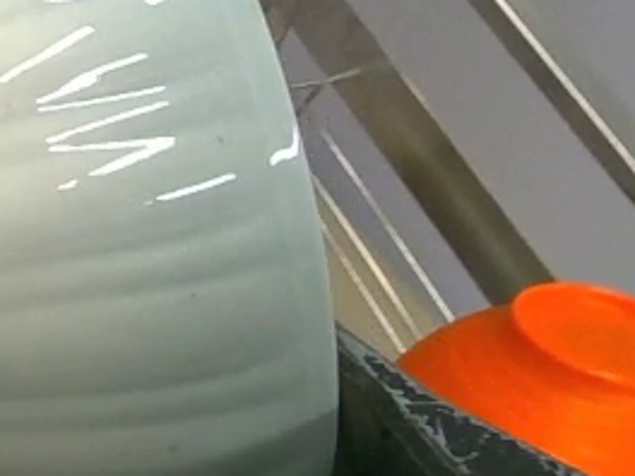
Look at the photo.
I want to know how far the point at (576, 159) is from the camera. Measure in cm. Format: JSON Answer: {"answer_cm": 81.4}
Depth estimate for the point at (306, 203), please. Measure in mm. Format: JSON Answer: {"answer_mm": 104}
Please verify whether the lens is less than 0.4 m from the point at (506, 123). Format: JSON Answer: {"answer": false}
